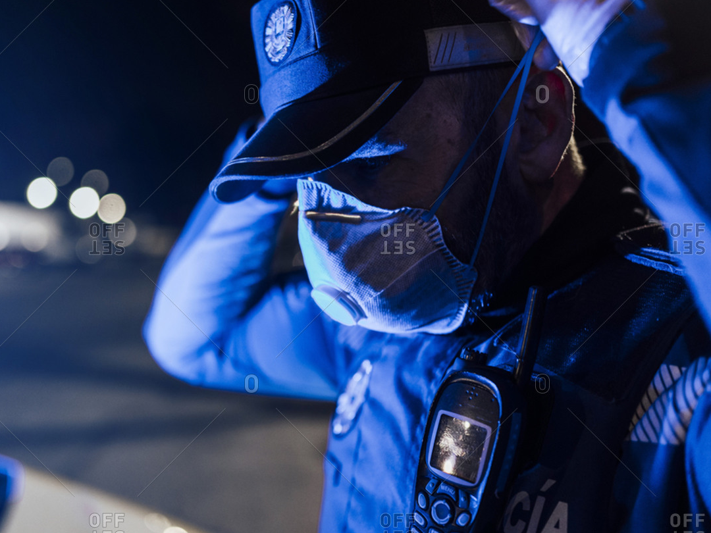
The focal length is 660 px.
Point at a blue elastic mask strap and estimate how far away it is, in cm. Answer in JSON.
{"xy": [508, 135], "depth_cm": 43.4}
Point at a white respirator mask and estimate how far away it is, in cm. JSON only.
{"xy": [392, 251], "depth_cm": 44.3}
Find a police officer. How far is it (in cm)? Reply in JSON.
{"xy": [451, 285], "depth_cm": 44.4}
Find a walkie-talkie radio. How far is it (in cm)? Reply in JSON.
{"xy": [471, 458], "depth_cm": 39.8}
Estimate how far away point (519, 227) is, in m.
0.442
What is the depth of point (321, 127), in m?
0.419
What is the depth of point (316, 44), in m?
0.434
